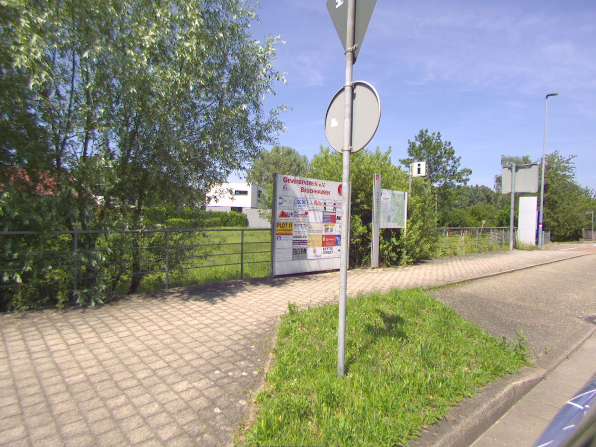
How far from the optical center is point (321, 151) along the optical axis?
10.9 meters

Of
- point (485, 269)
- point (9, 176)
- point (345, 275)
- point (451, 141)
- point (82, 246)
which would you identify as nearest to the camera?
point (9, 176)

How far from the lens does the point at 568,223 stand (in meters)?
38.9

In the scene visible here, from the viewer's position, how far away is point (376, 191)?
31.7ft

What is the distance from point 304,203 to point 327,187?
2.81 ft

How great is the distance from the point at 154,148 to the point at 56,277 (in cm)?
241

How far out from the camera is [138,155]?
6.99 m

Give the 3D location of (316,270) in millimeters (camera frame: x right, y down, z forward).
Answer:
(418, 1071, 8757)

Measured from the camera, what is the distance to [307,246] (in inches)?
326

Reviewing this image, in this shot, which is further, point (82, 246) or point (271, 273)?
point (271, 273)

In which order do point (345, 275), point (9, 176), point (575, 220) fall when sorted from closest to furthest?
point (9, 176)
point (345, 275)
point (575, 220)

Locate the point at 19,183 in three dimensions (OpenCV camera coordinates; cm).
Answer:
(-390, -54, 501)

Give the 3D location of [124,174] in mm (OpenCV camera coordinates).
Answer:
(-2933, -792, 6110)

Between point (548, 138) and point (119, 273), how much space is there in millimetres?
22822

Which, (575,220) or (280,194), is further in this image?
(575,220)

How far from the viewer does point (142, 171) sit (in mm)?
6016

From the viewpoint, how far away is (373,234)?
967 cm

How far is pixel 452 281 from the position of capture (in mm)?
8334

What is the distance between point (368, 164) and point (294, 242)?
12.5ft

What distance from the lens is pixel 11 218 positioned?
4.79m

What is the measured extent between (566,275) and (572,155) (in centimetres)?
3795

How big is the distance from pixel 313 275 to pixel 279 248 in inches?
41.6

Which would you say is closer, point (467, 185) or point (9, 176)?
point (9, 176)
